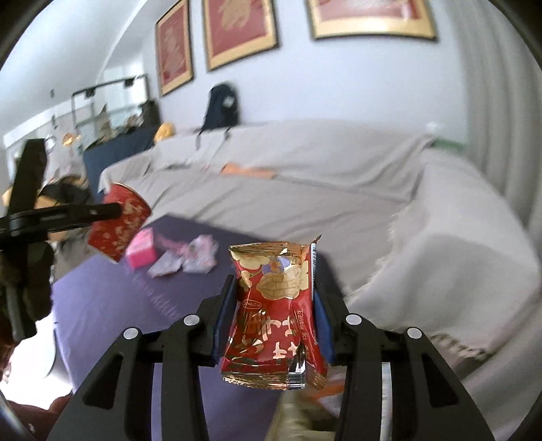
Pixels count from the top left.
**Which is at a greater distance from the camera, the spot at 112,111 or the table at 112,305?**
The spot at 112,111

**Could you estimate how far the spot at 205,133 is from the camera (cm)?**
134.1 cm

**Guess how far the spot at 391,145 is from the lens. (in cm)**
71.4 cm

**From the table at 112,305, how far is the spot at 391,145 (cm)?**
104.9 cm

**camera to the spot at 226,73 distance pls
(in cm)**
124.4 cm

**How far is it from the spot at 328,358 over to the spot at 313,334 (cm)?**
2.1 cm

**The spot at 312,163 or the spot at 313,334, which one's closer?**
The spot at 313,334

**What's the depth to the spot at 328,358 (cm)?**
6.6 cm

